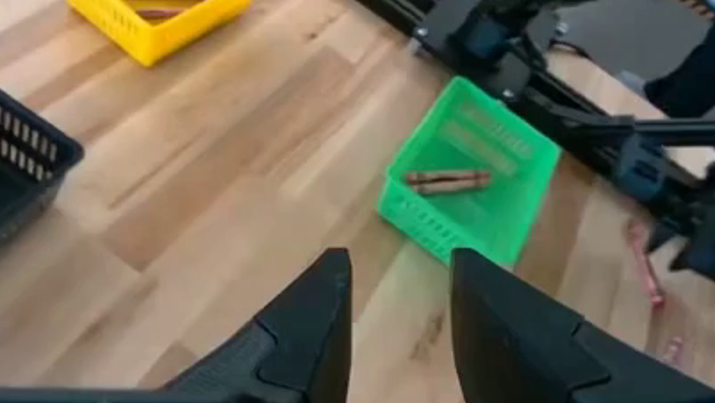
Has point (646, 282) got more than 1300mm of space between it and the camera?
no
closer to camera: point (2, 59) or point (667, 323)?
point (2, 59)
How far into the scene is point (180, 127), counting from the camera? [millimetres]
about 438mm
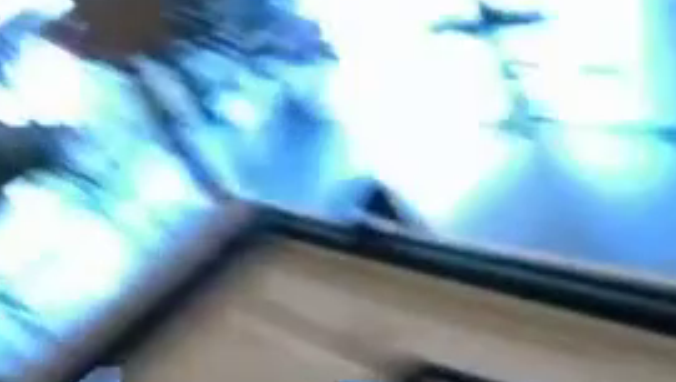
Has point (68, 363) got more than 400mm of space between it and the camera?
yes
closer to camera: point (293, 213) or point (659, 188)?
point (293, 213)
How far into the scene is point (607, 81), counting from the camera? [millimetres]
about 2712mm
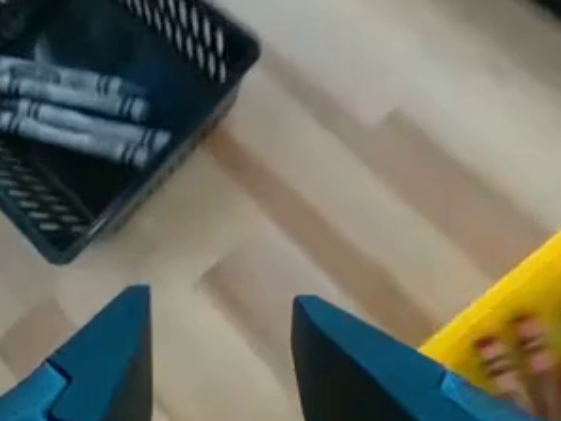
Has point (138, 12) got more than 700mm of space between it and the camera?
no
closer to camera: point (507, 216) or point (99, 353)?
point (99, 353)
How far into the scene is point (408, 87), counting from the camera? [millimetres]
about 274mm
